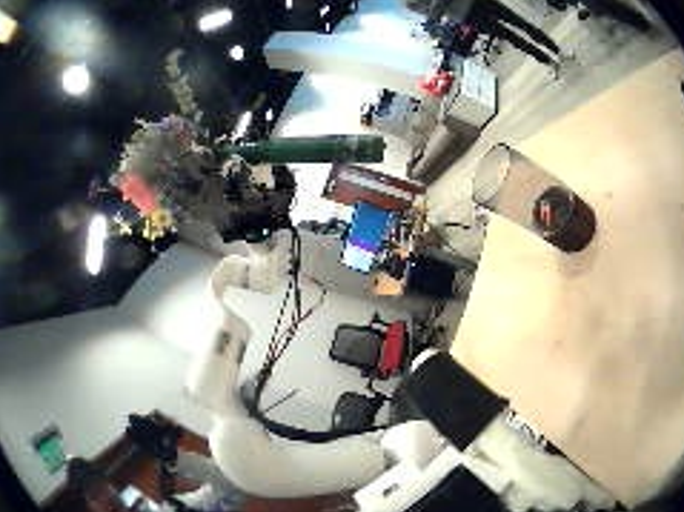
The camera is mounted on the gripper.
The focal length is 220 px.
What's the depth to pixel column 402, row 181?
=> 4.01 m.
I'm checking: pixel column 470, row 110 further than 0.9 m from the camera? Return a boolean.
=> True
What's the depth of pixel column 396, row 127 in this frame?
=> 3.77 m.
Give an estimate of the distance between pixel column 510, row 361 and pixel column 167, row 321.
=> 2.50 m.
